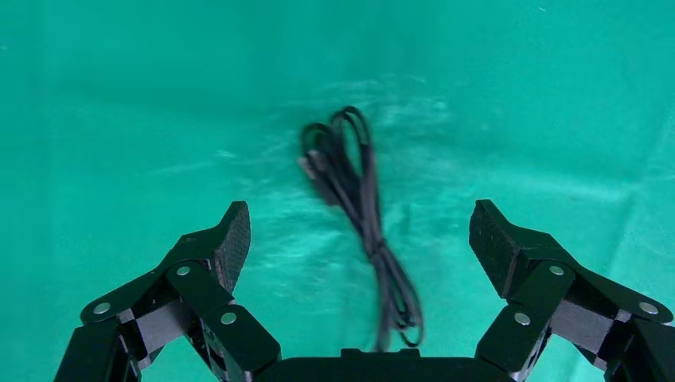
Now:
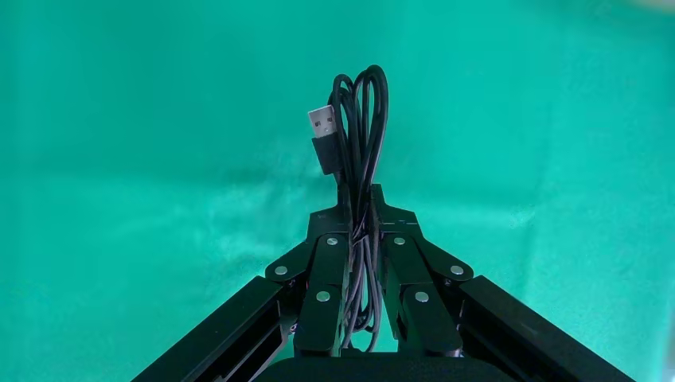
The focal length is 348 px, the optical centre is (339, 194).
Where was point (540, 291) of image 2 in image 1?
[625, 271]
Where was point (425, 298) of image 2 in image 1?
on the gripper
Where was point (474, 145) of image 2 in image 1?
[577, 88]
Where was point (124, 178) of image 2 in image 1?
[153, 101]
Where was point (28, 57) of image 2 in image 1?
out of view
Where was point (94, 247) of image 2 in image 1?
[117, 183]
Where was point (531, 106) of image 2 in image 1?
[659, 41]
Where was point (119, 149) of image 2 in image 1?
[147, 63]
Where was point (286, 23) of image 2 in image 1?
out of view
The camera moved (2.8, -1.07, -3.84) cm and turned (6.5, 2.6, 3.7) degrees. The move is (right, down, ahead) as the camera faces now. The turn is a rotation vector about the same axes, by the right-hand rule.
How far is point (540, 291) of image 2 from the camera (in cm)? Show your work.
In image 1: (625, 271)
Lens distortion: small
Corrected for the turn = (625, 271) rotated by (-6.5, -2.6, -3.7) degrees = (613, 292)
Disparity in x = 613 - 540 = 73 px
Pixels from centre = 613 - 339 = 274 px
Depth = (focal length * move right - pixels from centre * move ahead) / disparity = (348 * 2.8 - 274 * (-3.84)) / 73 = (974.4 - (-1052.16)) / 73 = 2026.56 / 73 = 27.8 cm
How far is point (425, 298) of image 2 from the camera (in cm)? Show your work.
In image 1: it moves with the camera, so can't triangulate
Depth ≈ 8.6 cm
